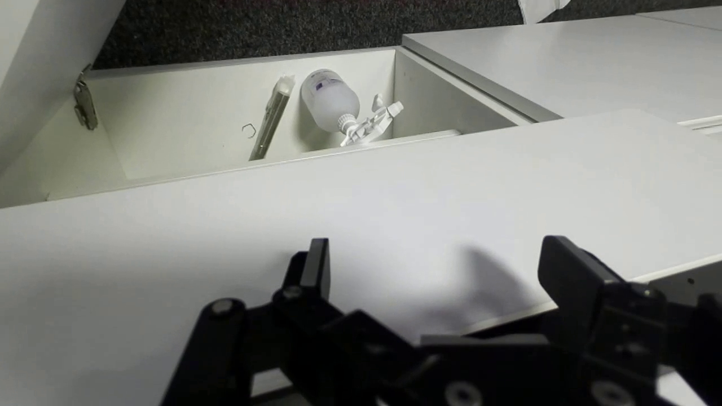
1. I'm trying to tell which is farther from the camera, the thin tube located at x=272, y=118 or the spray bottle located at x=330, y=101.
The thin tube
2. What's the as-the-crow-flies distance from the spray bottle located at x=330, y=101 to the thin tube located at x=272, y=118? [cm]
15.9 centimeters
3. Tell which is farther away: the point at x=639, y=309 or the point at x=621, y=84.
The point at x=621, y=84
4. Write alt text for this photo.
A black robot gripper above a white surface, with an open white compartment holding a spray bottle beyond it.
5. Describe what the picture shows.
A black gripper reaches over a white surface towards an open white cabinet compartment containing a white spray bottle and a thin, long object, with dark carpet behind it.
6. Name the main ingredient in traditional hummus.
Chickpeas
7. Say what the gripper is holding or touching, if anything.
The gripper's jaws are open and hold nothing.
